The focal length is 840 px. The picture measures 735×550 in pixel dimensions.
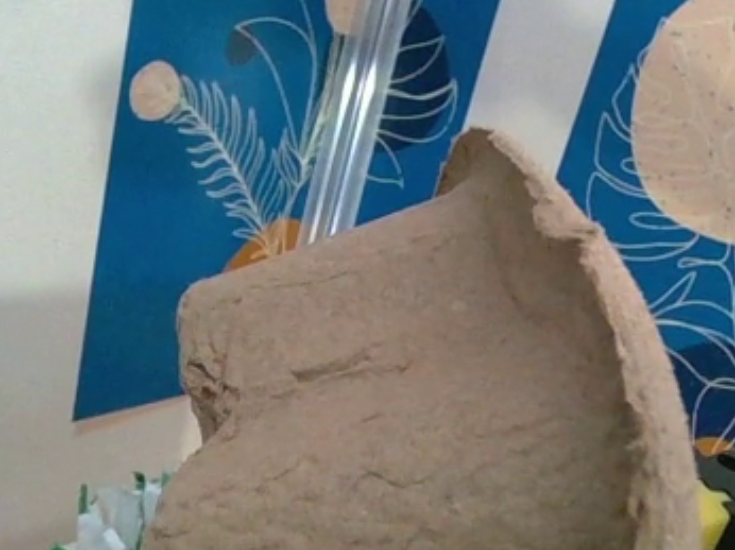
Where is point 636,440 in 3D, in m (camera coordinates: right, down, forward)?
(0.020, 0.012, 0.060)

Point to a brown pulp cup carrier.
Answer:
(423, 519)

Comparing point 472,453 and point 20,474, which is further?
point 20,474

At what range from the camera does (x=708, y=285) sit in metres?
0.69

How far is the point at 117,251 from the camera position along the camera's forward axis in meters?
0.74

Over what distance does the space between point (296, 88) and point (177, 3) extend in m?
0.17

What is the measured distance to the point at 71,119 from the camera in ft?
2.17

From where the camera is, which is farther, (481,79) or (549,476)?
(481,79)

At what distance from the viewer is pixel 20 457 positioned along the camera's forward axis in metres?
0.74

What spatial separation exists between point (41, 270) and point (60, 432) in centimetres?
16.6

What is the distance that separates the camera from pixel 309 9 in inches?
31.74

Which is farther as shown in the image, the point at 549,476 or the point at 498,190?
the point at 498,190

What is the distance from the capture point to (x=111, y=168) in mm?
704

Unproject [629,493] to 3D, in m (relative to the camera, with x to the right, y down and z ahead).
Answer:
(0.019, 0.016, 0.059)

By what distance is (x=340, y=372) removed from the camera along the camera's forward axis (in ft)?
0.27

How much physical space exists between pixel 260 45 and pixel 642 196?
1.208 feet

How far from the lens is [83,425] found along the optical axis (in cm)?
78.4

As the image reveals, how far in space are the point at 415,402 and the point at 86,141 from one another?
65.5cm
